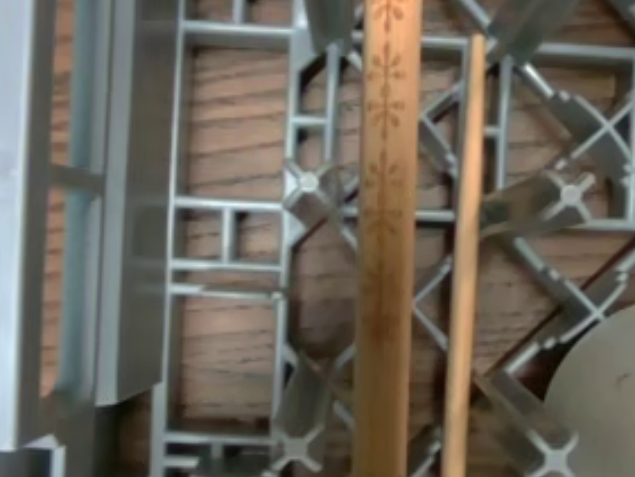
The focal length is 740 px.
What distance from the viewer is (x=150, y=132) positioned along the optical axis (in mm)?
198

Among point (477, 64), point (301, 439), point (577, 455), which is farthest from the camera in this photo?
point (477, 64)

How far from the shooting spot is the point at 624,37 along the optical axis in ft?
0.747

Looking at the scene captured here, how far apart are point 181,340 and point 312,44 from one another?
100 millimetres

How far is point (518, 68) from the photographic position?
22.1 centimetres

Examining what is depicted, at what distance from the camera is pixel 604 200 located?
0.746 feet

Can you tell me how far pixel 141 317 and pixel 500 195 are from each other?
10.0 centimetres

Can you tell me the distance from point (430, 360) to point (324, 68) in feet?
0.321

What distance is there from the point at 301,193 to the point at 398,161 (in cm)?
13.2

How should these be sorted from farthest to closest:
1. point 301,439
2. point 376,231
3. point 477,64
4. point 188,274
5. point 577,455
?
point 188,274 > point 477,64 > point 577,455 > point 301,439 > point 376,231

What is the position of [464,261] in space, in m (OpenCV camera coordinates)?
(0.043, 0.007, 0.211)

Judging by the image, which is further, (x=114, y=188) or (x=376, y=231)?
(x=114, y=188)

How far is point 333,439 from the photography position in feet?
0.757

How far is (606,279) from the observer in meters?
0.215

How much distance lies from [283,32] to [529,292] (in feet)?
0.363

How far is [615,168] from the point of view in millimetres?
214

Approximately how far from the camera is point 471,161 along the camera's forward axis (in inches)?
8.41

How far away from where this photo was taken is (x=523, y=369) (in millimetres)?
222

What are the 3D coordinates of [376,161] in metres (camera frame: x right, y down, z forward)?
(0.007, -0.009, 0.089)

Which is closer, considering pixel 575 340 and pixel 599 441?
pixel 599 441

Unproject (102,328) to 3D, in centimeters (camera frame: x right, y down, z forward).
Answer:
(-5.1, 2.2, 18.0)

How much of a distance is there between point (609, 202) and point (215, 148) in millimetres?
126

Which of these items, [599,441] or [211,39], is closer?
[599,441]
